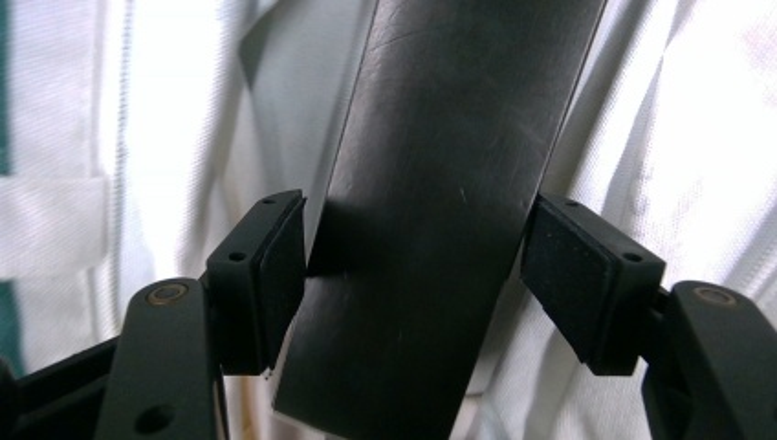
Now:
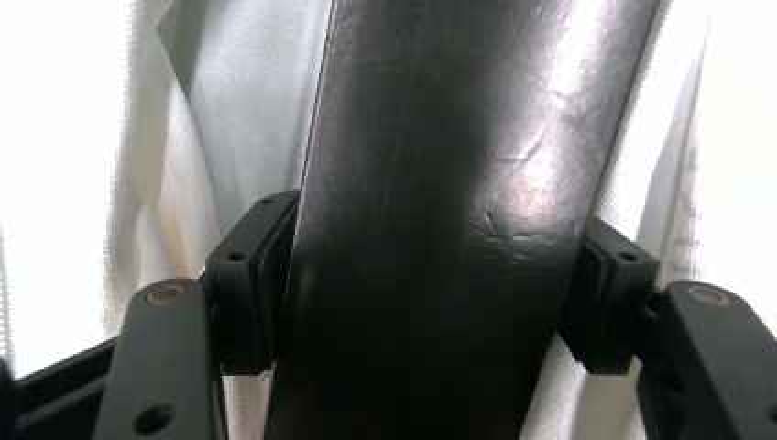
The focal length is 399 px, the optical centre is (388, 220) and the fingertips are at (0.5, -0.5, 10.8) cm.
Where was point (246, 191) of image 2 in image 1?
[287, 176]
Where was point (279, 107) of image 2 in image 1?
[320, 110]
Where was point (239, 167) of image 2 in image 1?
[284, 156]
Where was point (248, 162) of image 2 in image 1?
[292, 152]
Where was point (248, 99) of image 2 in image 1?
[296, 102]
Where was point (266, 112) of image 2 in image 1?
[309, 113]
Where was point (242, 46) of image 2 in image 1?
[296, 60]
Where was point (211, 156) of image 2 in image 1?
[264, 145]
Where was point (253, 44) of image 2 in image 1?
[305, 59]
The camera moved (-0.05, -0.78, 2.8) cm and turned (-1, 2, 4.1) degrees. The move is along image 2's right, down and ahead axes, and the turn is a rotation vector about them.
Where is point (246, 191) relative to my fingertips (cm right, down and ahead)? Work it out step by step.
Same point in image 1: (287, 176)
Lens distortion: small
With the camera's turn undone = (287, 176) rotated by (1, -2, -4.1) degrees = (269, 176)
Disparity in x = 269 - 246 = 23 px
Pixels from centre = 269 - 388 = -119 px
Depth = (focal length * move right - pixels from centre * move ahead) / disparity = (399 * (-0.05) - (-119) * 2.8) / 23 = (-19.95 - (-333.2)) / 23 = 313.25 / 23 = 13.6 cm
Right of the camera = (x - centre x) * depth / focal length = (246 - 388) * 13.6 / 399 = -4.8 cm
Down from the camera = (y - centre y) * depth / focal length = (191 - 220) * 13.6 / 399 = -1.0 cm
Offset = (right, down, depth) - fingertips = (-4.8, -1.0, 13.6) - (0.5, -0.5, 10.8) = (-5.3, -0.5, 2.8) cm
Between the fingers? no
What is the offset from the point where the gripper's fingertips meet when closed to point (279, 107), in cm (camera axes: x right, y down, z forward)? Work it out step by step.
Same point in image 1: (320, 110)
Lens distortion: small
With the camera's turn undone = (320, 110) rotated by (1, -2, -4.1) degrees = (297, 107)
Disparity in x = 297 - 279 = 18 px
Pixels from centre = 297 - 388 = -91 px
Depth = (focal length * move right - pixels from centre * move ahead) / disparity = (399 * (-0.05) - (-91) * 2.8) / 18 = (-19.95 - (-254.8)) / 18 = 234.85 / 18 = 13.0 cm
Right of the camera = (x - centre x) * depth / focal length = (279 - 388) * 13.0 / 399 = -3.6 cm
Down from the camera = (y - centre y) * depth / focal length = (107 - 220) * 13.0 / 399 = -3.7 cm
Offset = (right, down, depth) - fingertips = (-3.6, -3.7, 13.0) - (0.5, -0.5, 10.8) = (-4.1, -3.2, 2.2) cm
Between the fingers? no
